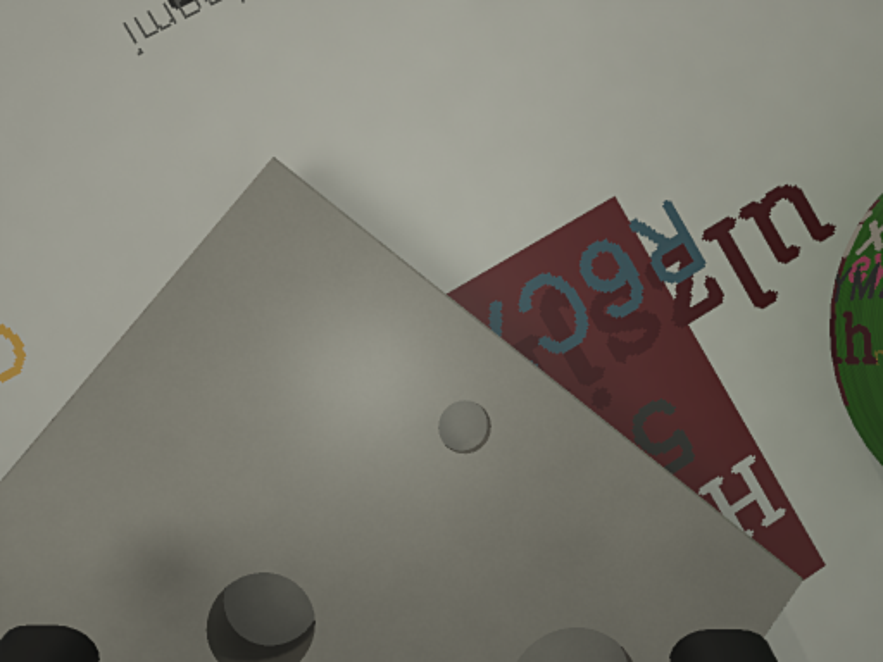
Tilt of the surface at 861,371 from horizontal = 89 deg
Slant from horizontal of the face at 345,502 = 0 deg
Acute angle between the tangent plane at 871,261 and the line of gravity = 1 deg
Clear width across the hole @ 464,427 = 0.01 m
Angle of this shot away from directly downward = 7 deg
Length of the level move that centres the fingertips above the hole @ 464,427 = 0.03 m
